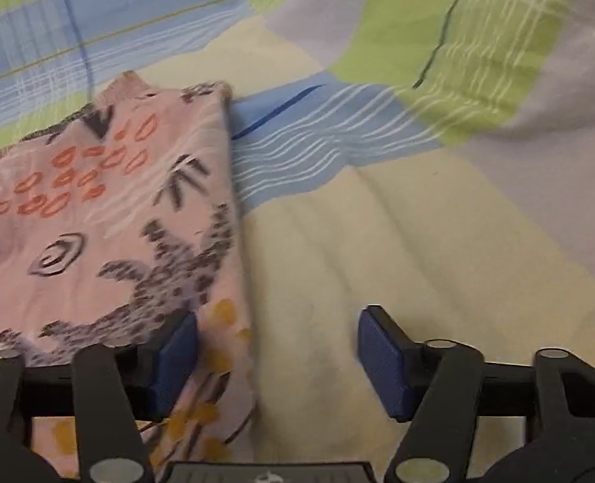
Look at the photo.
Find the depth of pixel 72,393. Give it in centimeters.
Around 8.3 centimeters

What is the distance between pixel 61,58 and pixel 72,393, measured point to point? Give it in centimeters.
Around 50.8 centimeters

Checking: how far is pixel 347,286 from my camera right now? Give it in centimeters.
Around 19.3 centimeters

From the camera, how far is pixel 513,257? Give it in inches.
Around 7.3 inches

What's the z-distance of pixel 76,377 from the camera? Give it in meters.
Around 0.081 meters

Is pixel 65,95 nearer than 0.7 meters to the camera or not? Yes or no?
Yes

